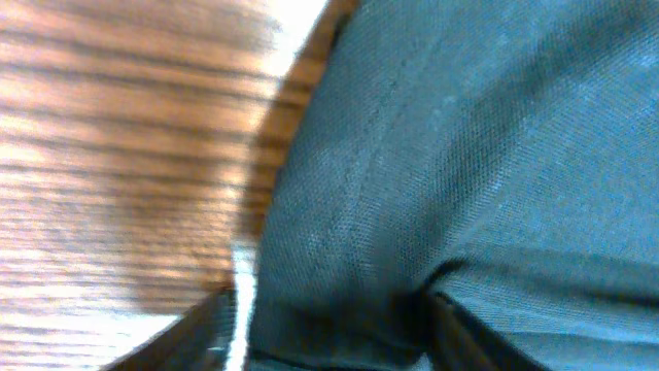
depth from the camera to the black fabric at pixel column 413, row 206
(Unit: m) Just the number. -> 0.087
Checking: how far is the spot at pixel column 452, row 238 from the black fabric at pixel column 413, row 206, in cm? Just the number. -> 1.4
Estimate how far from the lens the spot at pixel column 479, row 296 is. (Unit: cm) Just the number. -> 9.7
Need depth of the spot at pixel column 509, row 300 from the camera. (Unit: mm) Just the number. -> 100
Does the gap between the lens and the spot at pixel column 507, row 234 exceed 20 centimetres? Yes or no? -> No
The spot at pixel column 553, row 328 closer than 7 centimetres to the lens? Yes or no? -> No
